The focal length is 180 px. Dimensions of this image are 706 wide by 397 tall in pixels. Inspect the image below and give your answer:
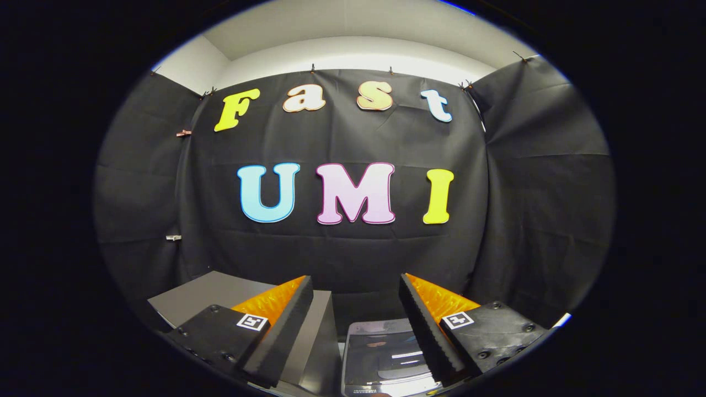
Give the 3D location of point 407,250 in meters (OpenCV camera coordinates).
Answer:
(0.239, 0.238, 0.812)

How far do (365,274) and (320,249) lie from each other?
254 millimetres

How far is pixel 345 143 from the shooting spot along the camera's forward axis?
78.9 centimetres

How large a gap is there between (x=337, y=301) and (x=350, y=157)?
81.7 cm

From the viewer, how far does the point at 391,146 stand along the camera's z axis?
795 millimetres

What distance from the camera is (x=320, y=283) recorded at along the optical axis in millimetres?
798

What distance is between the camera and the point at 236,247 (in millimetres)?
770

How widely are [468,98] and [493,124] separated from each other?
0.897 ft

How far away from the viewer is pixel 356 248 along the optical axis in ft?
2.639

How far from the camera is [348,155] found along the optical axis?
792 millimetres

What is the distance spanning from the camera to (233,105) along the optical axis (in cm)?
71.1

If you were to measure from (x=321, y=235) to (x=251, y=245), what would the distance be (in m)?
0.374

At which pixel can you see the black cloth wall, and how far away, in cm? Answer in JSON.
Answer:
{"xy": [353, 253], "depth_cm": 80.4}

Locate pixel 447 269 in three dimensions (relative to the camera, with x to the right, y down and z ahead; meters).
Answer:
(0.478, 0.383, 0.820)

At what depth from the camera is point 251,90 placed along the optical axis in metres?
0.719
